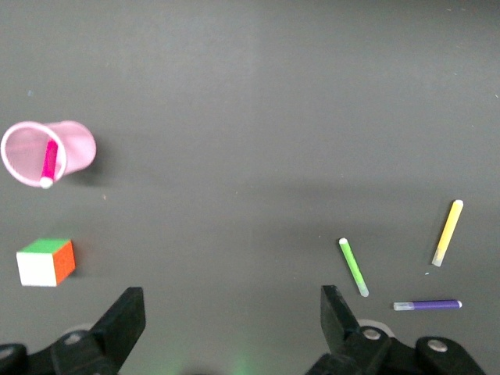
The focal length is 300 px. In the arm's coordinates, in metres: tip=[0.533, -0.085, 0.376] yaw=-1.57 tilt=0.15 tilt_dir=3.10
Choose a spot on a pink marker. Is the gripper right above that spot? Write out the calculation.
Pink marker: pixel (51, 151)
Where the gripper would land: (247, 174)
Offset right in the image: about -0.298 m
Offset up in the image: about 0.054 m
Image right, in the arm's axes = (cos(yaw), sin(yaw)) = (cos(-1.57), sin(-1.57)) = (0.001, -1.000)
Image up, in the arm's axes = (-sin(yaw), cos(yaw)) = (1.000, 0.001)
Move = offset right * image right + offset up * image up = -0.298 * (0.001, -1.000) + 0.054 * (1.000, 0.001) = (0.054, 0.298) m
Target = tip + move = (0.533, -0.085) + (0.054, 0.298) = (0.587, 0.213) m
Length of the move = sqrt(0.054^2 + 0.298^2) = 0.303 m
Lined up (within 0.02 m)? 0.303 >= 0.02, so no
